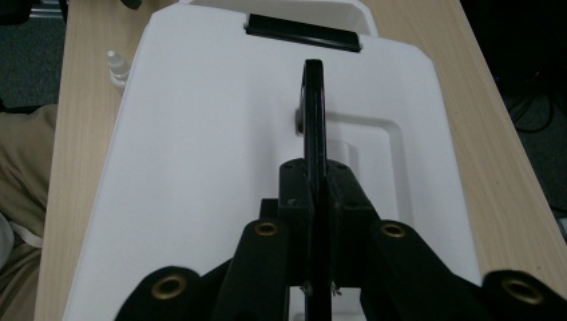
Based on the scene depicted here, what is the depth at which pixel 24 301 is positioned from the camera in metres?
0.338

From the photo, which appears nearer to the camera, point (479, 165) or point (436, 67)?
point (479, 165)

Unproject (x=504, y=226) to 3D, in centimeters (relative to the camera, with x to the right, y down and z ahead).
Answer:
(28.6, 8.4, 37.0)

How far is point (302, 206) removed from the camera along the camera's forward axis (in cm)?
7.4

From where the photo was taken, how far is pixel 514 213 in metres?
0.378

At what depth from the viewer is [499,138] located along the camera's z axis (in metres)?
0.415

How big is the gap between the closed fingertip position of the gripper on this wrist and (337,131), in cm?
4.6

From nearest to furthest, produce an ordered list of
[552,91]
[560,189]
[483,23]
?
[483,23] → [560,189] → [552,91]

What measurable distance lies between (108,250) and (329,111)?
110 millimetres

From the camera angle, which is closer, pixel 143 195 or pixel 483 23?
pixel 143 195

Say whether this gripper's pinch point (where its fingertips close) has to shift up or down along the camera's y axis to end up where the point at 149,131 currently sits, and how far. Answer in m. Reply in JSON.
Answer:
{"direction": "up", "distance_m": 0.020}

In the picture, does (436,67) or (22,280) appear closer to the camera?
(22,280)

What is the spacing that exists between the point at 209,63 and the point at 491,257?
397 millimetres

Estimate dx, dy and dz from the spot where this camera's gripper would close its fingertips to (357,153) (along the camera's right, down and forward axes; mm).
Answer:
(28, -12, 30)

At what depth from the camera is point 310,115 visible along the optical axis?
103mm

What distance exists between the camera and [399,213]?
0.131 m

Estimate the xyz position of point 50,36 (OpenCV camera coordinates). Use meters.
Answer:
(-0.860, -0.462, 1.067)

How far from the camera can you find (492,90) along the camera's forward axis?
1.455ft

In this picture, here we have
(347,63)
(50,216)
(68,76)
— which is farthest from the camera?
(68,76)

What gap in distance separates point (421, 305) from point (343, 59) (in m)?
0.144

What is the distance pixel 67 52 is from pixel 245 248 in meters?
0.421

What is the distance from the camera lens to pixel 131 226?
0.095m

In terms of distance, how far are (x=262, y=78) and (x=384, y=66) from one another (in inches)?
3.02

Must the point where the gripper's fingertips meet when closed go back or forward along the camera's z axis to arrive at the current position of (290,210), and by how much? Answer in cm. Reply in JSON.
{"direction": "back", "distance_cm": 3.9}

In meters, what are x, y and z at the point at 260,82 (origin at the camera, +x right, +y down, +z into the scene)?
(-0.011, -0.038, 0.140)

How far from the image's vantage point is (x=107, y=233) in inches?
3.66

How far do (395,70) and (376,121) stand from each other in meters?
0.040
